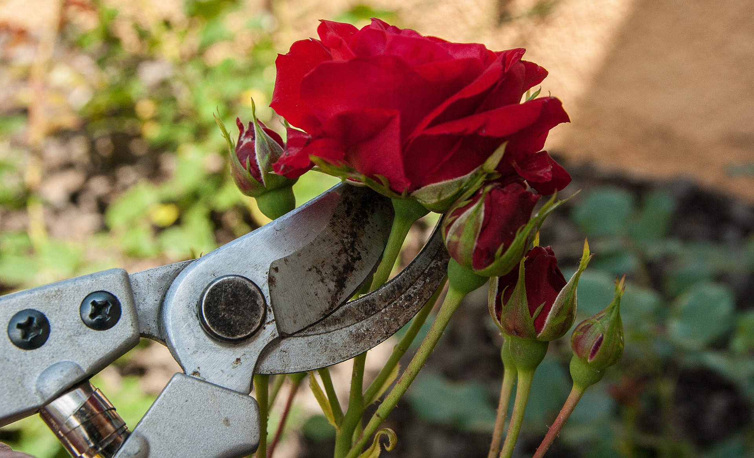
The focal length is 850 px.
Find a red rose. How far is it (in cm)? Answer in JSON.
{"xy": [412, 112], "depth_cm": 18.6}
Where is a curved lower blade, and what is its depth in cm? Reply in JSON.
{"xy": [361, 318], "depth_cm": 21.2}
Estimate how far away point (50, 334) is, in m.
0.203
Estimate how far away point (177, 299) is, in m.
0.211
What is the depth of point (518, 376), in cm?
22.2
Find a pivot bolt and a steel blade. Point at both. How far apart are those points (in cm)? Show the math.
Pivot bolt: at (232, 308), depth ≈ 21.3 cm
Steel blade: at (255, 270), depth ≈ 21.5 cm
Gap across the image ≈ 1.1 cm
Depth gap = 21.5 - 21.3 = 0.2 cm
Total distance = sqrt(gap across the image^2 + depth gap^2) = sqrt(1.1^2 + 0.2^2) = 1.1 cm
